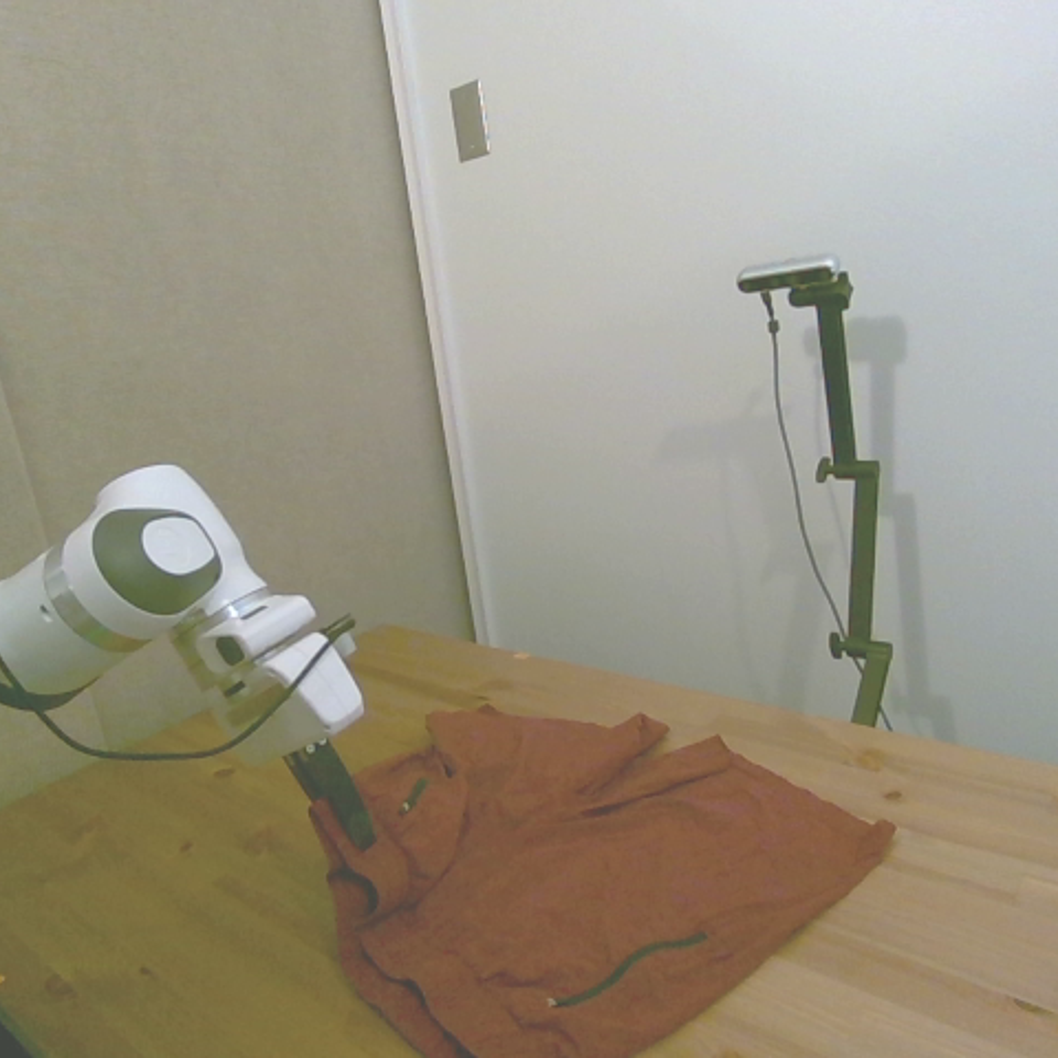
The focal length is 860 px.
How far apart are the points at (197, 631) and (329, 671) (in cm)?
11.5
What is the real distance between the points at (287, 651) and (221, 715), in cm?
16.7
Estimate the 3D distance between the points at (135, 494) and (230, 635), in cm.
13.0
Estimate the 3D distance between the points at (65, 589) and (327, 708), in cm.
19.5
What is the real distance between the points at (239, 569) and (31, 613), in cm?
15.3
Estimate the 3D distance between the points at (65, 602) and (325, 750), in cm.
23.0
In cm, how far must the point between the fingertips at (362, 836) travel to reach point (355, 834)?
1.4
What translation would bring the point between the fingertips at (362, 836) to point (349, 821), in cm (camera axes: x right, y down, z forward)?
-0.8, -1.7, -1.3
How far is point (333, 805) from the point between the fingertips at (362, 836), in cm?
4.0
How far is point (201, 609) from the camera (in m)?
0.665
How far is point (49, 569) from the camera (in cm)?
58.7
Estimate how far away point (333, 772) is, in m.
0.698
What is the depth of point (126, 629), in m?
0.592
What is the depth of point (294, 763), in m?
0.714
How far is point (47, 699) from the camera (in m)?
0.628
